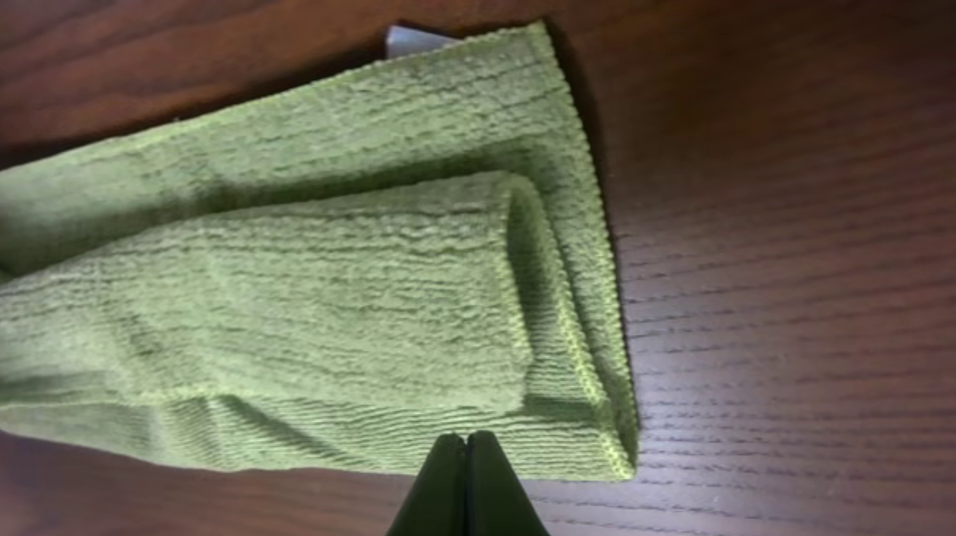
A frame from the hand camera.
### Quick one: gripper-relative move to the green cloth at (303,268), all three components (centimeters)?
left: 4.2, then up: 1.8, then forward: 5.3

